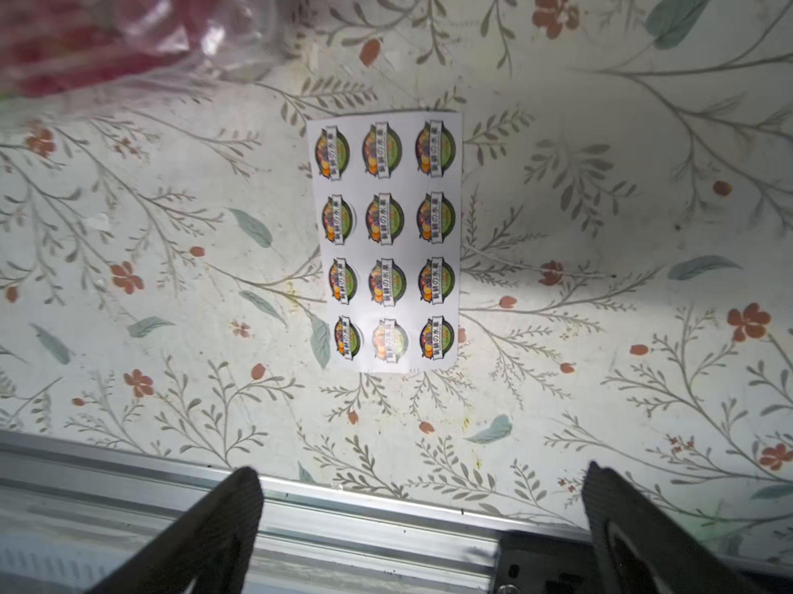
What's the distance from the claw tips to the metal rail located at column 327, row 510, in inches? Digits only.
6.5
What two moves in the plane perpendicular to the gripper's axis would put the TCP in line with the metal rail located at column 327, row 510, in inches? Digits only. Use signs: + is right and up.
(-2.7, -5.1)
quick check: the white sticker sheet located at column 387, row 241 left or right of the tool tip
left
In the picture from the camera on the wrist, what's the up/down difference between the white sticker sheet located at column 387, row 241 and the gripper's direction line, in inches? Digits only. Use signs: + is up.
1.3
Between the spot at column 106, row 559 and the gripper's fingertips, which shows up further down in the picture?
the spot at column 106, row 559
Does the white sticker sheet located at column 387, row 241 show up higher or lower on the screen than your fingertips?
higher
